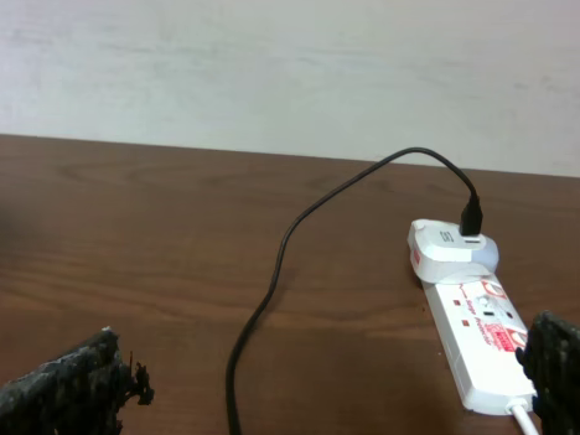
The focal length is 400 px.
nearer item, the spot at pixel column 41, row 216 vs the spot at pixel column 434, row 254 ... The spot at pixel column 434, row 254.
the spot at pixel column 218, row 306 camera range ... 34 cm.
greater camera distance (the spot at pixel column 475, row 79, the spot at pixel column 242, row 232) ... The spot at pixel column 475, row 79.
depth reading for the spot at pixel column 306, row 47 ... 54 cm.
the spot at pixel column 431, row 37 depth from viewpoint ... 52 cm.
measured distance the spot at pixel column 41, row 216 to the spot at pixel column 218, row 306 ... 25 cm.
